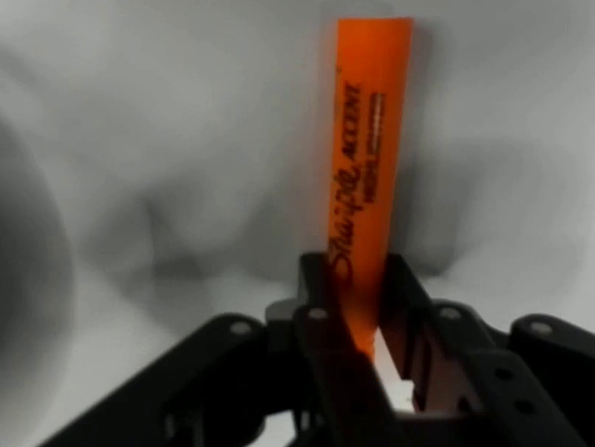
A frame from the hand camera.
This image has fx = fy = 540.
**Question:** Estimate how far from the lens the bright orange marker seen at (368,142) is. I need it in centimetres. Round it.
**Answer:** Approximately 14 centimetres

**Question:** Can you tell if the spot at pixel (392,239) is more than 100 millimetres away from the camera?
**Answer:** Yes

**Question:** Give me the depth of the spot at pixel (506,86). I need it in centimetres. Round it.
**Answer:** Approximately 15 centimetres

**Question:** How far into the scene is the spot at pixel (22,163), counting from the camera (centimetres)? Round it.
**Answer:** Approximately 15 centimetres

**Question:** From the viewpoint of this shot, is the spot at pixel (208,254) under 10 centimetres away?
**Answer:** No

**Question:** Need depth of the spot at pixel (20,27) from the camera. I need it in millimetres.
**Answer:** Approximately 135 millimetres

